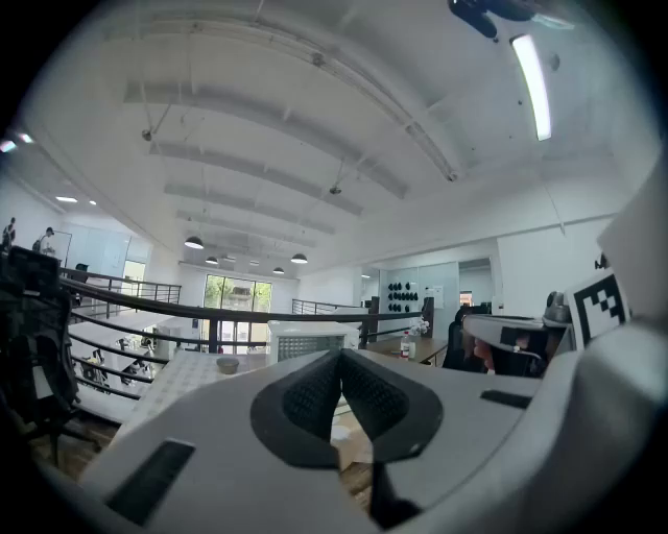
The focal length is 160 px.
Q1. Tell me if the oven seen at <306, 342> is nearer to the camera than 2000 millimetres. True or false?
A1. True.

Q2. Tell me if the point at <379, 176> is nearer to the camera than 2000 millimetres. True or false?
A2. False.

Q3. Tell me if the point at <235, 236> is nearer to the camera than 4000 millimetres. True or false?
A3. False.

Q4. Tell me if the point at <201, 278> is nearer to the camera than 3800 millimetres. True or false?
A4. False.

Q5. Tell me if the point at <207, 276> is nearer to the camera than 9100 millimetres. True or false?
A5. True.

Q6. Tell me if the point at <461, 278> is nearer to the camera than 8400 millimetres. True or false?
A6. True.

